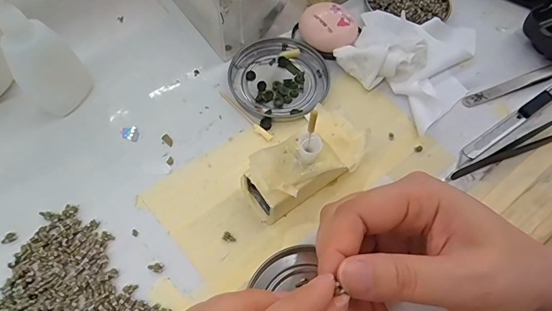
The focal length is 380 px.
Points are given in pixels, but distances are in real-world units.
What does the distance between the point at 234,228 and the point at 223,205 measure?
18 millimetres

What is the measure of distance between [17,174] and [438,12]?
1.195 feet

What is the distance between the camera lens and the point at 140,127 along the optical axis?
282mm

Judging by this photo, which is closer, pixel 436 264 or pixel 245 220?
pixel 436 264

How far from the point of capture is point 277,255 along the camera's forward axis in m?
0.231

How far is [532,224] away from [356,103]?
150mm

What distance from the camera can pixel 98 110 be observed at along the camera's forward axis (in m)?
0.287

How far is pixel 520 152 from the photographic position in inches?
10.98

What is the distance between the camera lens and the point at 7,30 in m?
0.227

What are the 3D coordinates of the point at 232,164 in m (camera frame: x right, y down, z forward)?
(-0.031, 0.006, 0.271)

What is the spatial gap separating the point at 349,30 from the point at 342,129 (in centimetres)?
10.9

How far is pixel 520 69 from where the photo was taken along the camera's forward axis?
0.323m

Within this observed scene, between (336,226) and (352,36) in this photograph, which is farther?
(352,36)

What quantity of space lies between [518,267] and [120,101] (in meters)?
0.276

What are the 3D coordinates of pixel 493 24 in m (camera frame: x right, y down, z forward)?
(0.203, -0.122, 0.351)

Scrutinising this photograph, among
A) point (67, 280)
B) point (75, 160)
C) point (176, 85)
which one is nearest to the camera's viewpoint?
point (67, 280)

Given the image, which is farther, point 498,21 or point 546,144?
point 498,21

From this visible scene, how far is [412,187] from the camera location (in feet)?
0.600

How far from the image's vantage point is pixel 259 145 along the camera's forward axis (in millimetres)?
279

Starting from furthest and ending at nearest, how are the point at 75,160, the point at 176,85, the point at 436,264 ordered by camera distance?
1. the point at 176,85
2. the point at 75,160
3. the point at 436,264

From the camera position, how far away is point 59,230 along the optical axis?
0.782ft

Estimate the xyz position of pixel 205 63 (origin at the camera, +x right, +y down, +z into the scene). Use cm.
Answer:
(-5.9, -7.6, 31.2)

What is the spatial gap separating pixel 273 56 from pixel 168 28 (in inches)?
3.86
